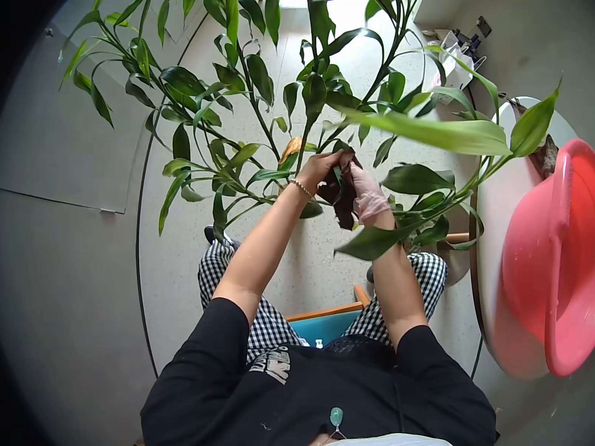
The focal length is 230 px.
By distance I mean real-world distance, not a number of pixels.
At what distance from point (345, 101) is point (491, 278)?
41.9cm

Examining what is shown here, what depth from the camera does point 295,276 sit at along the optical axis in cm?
101.9

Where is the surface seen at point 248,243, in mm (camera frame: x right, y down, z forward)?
(-75, 31, 344)

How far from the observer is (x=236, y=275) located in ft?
1.05

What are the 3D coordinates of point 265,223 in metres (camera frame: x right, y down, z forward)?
(-0.051, 0.001, 0.360)

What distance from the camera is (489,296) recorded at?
237 mm

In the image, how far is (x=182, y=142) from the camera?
1.448 feet

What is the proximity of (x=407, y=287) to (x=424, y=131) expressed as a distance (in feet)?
0.96

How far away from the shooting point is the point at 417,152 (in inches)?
39.56

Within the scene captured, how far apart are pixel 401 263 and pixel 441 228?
9.2 centimetres

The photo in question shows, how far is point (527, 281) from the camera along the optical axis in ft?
0.56

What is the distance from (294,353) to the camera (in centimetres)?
30.5

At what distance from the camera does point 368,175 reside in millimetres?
410

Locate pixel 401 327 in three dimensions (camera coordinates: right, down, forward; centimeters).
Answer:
(16.5, 17.1, 31.6)

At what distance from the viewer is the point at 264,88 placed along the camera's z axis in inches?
19.65
